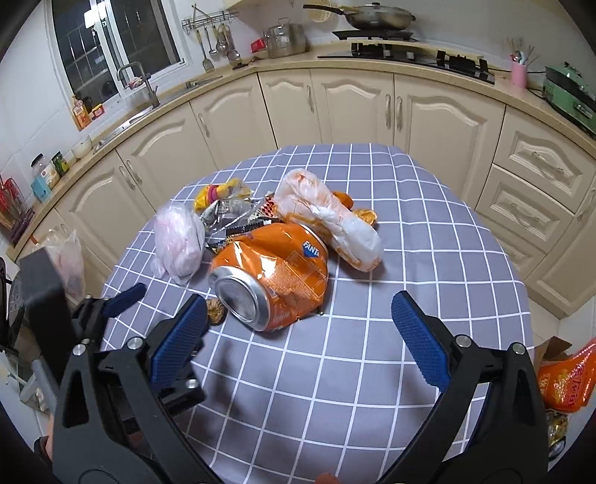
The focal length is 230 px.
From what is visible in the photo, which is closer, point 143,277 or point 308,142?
point 143,277

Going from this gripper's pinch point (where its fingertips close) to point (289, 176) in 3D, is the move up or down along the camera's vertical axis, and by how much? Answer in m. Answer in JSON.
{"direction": "up", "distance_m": 0.088}

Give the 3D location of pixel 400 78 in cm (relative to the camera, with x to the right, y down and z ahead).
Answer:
(35.1, -52.5, 61.2)

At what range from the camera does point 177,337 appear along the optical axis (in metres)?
0.077

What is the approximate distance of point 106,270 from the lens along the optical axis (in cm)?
92.9

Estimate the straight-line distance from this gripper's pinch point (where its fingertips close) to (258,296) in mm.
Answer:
52

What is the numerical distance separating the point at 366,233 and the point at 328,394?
136 millimetres

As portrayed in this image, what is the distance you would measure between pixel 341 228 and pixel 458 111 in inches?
27.77

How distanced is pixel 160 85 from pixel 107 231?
1.067 meters

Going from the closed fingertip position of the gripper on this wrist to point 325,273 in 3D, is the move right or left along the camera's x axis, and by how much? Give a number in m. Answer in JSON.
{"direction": "right", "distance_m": 0.021}

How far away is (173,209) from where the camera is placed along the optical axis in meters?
0.268

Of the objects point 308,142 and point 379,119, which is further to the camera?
point 308,142

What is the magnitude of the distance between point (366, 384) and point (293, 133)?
129.5cm

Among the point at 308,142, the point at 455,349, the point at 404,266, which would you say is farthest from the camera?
the point at 308,142

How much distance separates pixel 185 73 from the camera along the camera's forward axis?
4.035ft

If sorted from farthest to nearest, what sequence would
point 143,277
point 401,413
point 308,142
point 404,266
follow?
point 308,142 → point 143,277 → point 404,266 → point 401,413

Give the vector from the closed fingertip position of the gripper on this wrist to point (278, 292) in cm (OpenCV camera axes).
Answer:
(-1.9, 1.4, 5.2)

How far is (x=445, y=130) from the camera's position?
62.3 centimetres

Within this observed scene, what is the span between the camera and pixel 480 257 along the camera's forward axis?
190 mm

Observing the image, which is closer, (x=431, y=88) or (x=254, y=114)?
(x=431, y=88)

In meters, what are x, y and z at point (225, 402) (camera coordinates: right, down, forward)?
(-0.064, 0.150, 0.150)

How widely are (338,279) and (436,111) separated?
2.393 ft

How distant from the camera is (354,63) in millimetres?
689

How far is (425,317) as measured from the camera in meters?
0.084

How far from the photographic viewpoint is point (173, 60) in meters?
1.146

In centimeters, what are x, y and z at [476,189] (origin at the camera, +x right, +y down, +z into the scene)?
(65.8, -15.1, 66.2)

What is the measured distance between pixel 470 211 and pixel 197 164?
1.211m
